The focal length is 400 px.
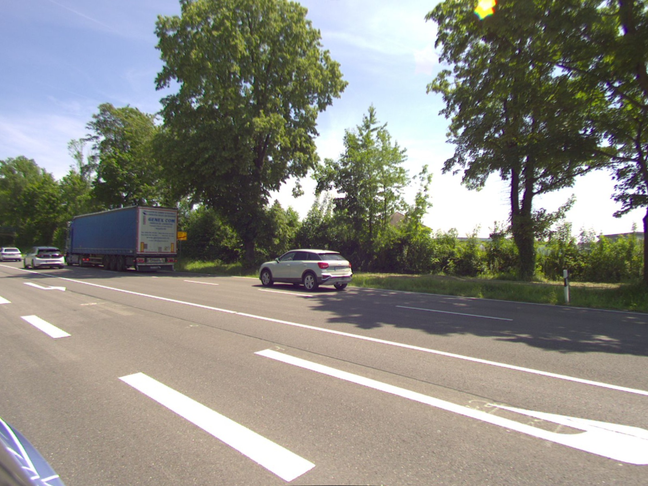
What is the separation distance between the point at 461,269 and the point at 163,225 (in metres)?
18.8

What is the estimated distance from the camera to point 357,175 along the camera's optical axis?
92.2 ft

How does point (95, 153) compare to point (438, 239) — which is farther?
point (95, 153)

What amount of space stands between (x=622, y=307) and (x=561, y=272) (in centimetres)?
1415

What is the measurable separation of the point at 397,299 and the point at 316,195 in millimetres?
15838

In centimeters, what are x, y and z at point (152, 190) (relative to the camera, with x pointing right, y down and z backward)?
(-1674, -503, -4026)

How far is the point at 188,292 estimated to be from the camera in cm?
1425

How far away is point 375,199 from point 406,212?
239 centimetres

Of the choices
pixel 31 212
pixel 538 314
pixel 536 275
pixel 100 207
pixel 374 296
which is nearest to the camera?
pixel 538 314

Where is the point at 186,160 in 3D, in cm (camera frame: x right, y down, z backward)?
(-923, -539, -2754)

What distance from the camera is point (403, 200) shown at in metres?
24.4

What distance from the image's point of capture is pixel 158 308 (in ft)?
33.7

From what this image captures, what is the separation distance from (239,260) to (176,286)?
16.7 metres

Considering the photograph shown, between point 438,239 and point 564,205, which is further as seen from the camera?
point 438,239

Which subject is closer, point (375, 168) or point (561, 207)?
point (561, 207)

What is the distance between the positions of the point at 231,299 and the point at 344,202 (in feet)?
52.6

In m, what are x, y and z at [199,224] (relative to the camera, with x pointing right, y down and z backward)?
(-11.24, -1.65, -36.91)

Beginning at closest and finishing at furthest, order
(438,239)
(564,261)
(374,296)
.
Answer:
(374,296) → (564,261) → (438,239)

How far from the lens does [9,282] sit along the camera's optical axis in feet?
62.1

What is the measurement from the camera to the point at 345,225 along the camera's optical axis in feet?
83.0

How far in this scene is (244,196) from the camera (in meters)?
26.5

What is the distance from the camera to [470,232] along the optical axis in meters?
27.4

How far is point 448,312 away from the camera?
382 inches
